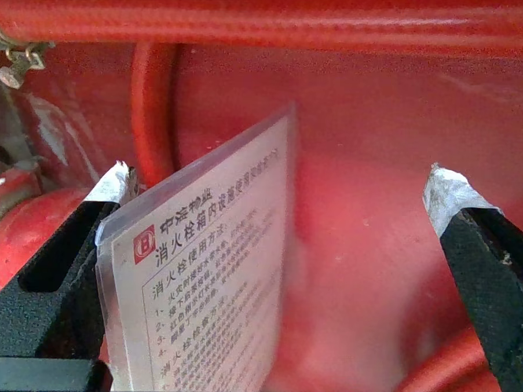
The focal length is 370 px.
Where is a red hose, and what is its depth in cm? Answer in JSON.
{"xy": [152, 55], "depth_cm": 19.9}
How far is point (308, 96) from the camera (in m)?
0.193
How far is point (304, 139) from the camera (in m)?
0.207
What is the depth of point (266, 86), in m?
0.201
